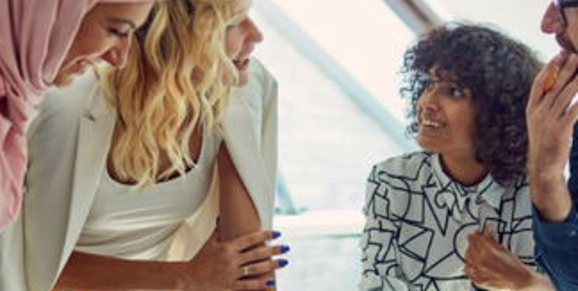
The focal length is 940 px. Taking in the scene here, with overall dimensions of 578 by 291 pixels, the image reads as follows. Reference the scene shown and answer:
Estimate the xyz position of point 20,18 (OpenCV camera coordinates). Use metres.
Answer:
(-0.34, -0.16, 1.23)

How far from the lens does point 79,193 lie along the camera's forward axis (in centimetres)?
161

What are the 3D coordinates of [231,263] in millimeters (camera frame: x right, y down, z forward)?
(-100, 204, 1628)

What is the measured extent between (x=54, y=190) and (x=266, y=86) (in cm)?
45

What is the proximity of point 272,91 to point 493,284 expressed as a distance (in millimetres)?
552

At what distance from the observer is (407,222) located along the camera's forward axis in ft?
6.18

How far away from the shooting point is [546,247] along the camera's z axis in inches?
61.3

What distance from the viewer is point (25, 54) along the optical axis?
123cm

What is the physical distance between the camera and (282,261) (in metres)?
1.72

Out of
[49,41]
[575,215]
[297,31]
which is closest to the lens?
[49,41]

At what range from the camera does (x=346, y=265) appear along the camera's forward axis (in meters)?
5.03

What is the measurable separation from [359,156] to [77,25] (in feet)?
13.0

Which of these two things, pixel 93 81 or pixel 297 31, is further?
pixel 297 31

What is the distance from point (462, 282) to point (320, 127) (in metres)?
3.14

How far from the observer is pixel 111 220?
1.72 metres

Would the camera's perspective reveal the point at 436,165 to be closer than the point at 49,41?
No

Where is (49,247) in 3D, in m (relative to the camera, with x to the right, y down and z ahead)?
(-0.40, 0.17, 1.60)

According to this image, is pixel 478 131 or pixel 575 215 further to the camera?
pixel 478 131

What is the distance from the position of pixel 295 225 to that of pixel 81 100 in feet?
6.27

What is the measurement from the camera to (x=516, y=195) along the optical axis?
1854 millimetres

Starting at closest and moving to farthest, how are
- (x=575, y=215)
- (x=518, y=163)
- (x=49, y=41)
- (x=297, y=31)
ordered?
(x=49, y=41) < (x=575, y=215) < (x=518, y=163) < (x=297, y=31)

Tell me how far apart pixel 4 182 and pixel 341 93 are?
393 centimetres

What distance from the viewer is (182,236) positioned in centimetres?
189
